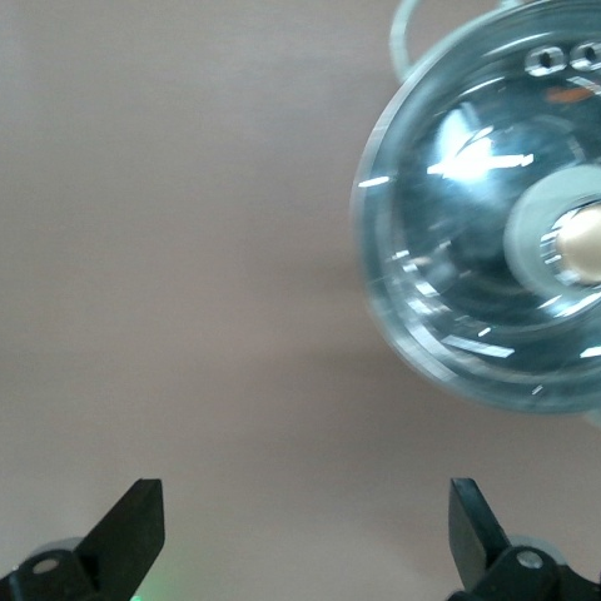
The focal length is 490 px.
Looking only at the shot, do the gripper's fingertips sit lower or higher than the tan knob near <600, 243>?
lower

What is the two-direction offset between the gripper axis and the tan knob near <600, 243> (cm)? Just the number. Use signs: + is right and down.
(12.9, -8.5)

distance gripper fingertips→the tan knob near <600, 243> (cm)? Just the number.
16.7

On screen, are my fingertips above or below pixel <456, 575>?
above

